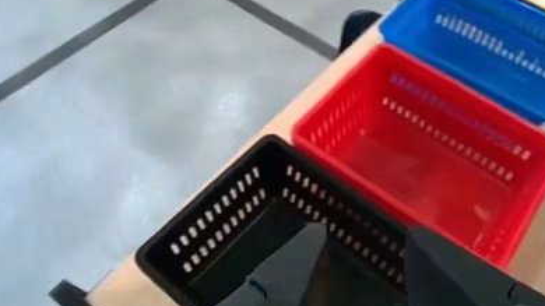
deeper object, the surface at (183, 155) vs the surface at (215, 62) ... the surface at (215, 62)
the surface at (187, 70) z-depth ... 1.8 m
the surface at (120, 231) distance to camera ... 1.4 m
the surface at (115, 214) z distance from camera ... 1.5 m
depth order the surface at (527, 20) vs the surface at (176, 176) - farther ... the surface at (176, 176)
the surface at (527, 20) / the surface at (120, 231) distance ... 1.3 m
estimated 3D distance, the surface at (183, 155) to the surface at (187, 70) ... 0.4 m
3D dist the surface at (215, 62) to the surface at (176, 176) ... 0.5 m
